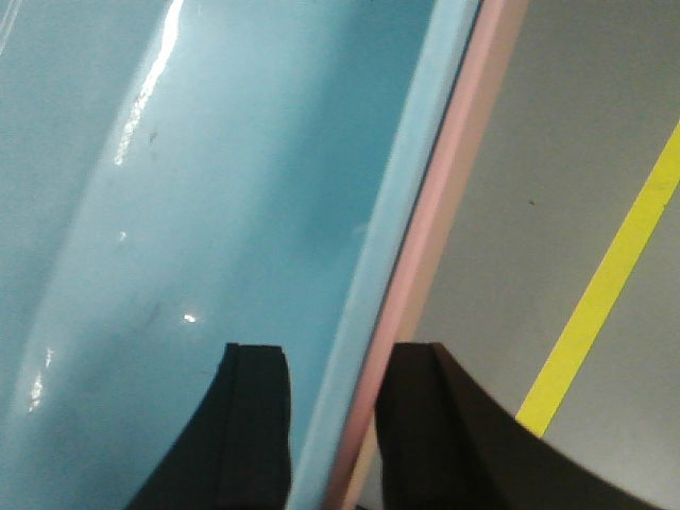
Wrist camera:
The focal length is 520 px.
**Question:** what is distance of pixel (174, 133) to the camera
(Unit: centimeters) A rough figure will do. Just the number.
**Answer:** 21

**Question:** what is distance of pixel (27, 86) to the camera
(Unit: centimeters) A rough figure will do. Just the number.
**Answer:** 20

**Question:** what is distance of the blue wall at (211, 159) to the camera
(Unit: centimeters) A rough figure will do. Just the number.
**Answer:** 21

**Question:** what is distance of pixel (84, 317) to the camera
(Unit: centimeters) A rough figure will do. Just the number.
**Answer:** 21

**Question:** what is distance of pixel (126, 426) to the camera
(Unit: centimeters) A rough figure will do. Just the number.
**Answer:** 21

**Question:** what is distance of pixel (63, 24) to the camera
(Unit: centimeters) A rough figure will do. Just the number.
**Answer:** 21

